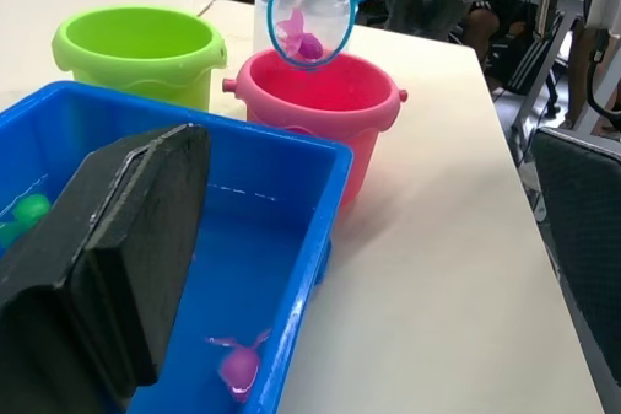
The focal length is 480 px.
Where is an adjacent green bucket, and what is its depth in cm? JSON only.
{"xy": [117, 38], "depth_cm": 36.8}
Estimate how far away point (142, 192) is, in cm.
6.4
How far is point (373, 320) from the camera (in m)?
0.271
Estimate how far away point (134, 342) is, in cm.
6.5
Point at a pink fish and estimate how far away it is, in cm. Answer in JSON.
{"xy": [300, 43], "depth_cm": 34.0}
